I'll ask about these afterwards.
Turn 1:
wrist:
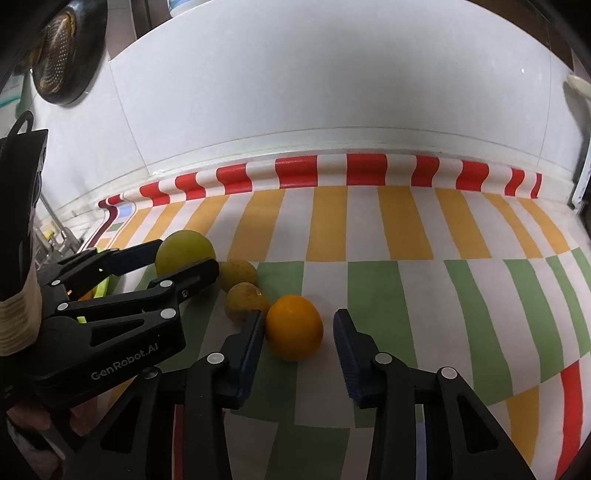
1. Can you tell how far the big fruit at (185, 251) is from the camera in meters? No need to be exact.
It's roughly 0.14 meters from the lens.
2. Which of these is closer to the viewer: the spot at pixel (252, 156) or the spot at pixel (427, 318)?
The spot at pixel (427, 318) is the nearer one.
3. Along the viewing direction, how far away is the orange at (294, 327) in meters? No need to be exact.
The orange at (294, 327) sits about 0.11 meters away.
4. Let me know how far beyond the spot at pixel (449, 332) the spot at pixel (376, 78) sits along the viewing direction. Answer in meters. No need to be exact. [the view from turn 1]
Depth difference is 0.05 meters.
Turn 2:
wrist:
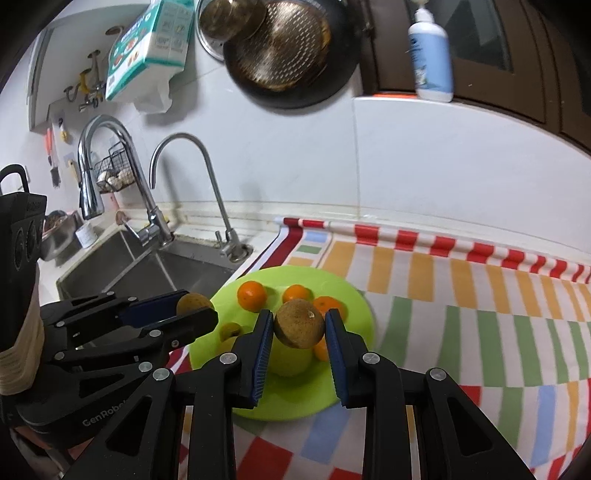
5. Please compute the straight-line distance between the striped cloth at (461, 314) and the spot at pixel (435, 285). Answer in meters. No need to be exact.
Estimated: 0.06 meters.
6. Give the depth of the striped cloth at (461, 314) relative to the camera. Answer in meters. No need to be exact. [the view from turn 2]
It's about 0.24 meters away.
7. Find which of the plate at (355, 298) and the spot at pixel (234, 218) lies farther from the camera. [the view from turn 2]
The farther one is the spot at pixel (234, 218).
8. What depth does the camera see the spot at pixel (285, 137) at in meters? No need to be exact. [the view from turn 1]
It's 0.23 meters away.
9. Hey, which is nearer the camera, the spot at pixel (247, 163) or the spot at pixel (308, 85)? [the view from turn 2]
Going with the spot at pixel (308, 85).
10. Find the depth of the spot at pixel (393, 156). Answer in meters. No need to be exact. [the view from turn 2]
The camera is 0.30 meters from the spot at pixel (393, 156).
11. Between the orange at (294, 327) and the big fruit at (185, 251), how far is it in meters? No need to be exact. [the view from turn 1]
My estimate is 0.09 meters.
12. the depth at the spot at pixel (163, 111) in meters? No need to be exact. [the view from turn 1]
Close to 0.20 meters.
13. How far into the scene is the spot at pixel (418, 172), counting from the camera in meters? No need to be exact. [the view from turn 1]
The spot at pixel (418, 172) sits about 0.21 meters away.
